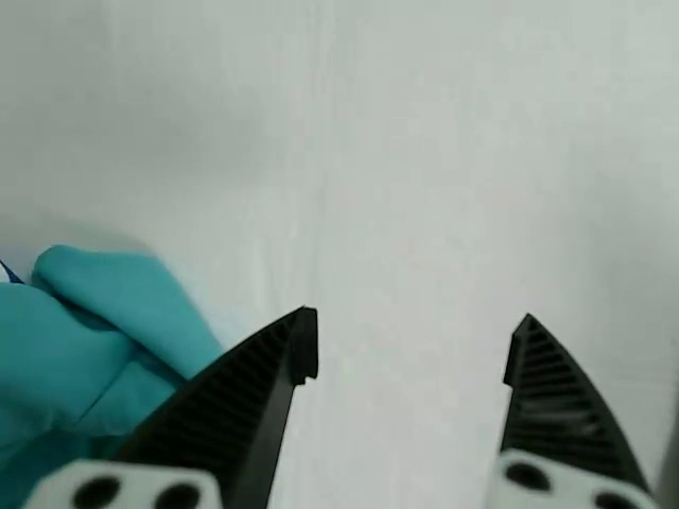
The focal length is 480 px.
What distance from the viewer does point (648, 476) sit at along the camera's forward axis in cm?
24.1

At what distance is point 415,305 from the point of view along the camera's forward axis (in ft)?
0.786

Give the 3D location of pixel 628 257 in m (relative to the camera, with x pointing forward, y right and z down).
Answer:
(0.233, 0.140, 0.002)

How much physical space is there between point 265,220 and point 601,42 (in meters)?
0.180

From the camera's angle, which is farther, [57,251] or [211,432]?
[57,251]

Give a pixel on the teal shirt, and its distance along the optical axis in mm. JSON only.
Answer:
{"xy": [97, 329], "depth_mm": 202}

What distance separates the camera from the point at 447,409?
244mm

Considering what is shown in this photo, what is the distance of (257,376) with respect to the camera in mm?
103

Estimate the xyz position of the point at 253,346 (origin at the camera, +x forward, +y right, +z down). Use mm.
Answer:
(112, -20, 22)

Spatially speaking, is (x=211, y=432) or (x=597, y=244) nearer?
(x=211, y=432)

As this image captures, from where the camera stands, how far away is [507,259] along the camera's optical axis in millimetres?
235

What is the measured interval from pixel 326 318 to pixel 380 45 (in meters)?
0.135

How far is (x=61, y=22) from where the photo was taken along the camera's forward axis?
0.234 meters

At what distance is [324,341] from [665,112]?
0.197 metres

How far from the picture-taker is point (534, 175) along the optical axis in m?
0.231

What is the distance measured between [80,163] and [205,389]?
0.190 metres

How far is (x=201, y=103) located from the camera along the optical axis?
234 mm
